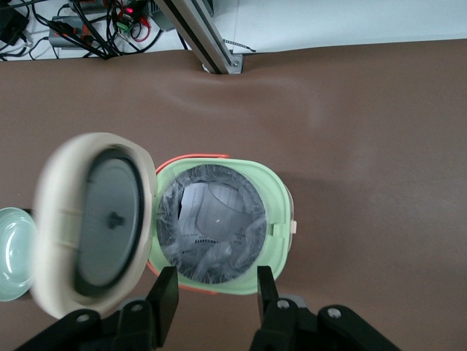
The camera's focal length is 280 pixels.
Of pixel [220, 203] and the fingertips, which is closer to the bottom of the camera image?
The fingertips
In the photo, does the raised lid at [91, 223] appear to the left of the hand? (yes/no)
Yes
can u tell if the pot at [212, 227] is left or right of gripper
Left
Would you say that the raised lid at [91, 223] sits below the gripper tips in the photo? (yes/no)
No
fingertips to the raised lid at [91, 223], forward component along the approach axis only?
Approx. 0.040 m
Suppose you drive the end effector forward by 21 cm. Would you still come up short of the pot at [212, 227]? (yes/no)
No
